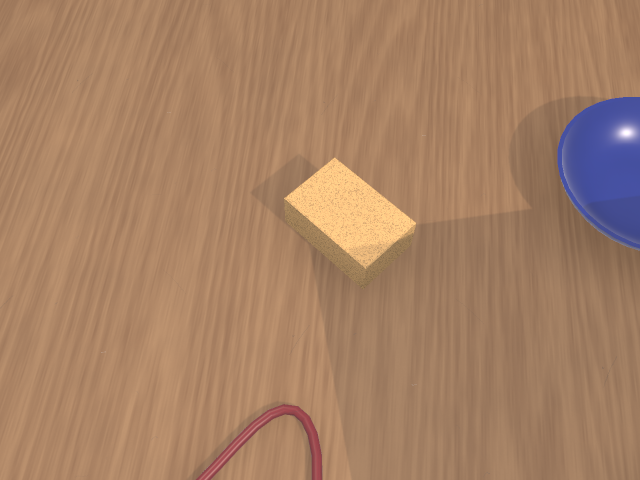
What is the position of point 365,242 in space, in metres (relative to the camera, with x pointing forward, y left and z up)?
(0.443, -0.028, -0.002)

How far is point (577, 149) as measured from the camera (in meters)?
0.500

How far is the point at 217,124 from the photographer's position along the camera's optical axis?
20.74 inches

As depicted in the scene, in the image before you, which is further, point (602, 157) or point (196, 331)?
point (602, 157)

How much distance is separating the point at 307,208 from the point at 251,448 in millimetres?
151

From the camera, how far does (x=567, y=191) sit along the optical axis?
462 millimetres

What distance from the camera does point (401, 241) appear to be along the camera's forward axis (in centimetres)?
45.3

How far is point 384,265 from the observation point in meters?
0.460

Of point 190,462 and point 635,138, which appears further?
point 635,138

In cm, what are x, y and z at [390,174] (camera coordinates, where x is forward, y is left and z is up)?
(50.6, -5.0, 4.7)

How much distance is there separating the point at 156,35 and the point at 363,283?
0.278 m

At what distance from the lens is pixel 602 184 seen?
0.498m

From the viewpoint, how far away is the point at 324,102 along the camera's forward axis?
1.767ft

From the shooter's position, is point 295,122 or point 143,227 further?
point 295,122

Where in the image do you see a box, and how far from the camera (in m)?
(349, 222), 0.450 m

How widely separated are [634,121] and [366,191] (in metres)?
0.209

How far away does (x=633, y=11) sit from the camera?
0.591 metres

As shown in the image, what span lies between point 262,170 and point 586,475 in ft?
0.937
